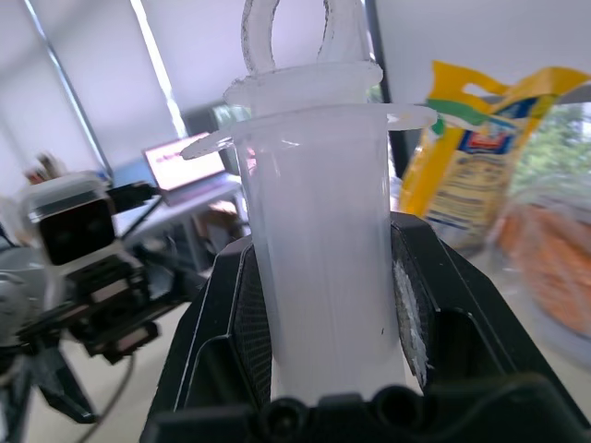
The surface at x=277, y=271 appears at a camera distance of 80 mm.
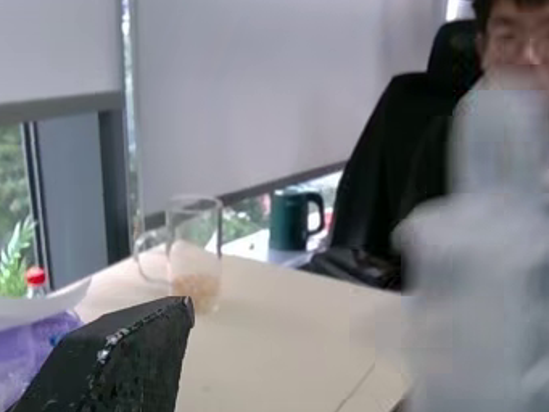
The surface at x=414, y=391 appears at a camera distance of 128 mm.
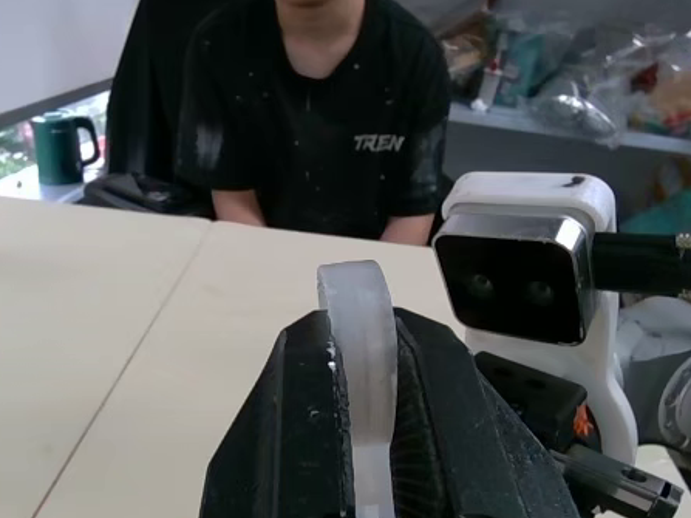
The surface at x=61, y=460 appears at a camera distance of 324 mm.
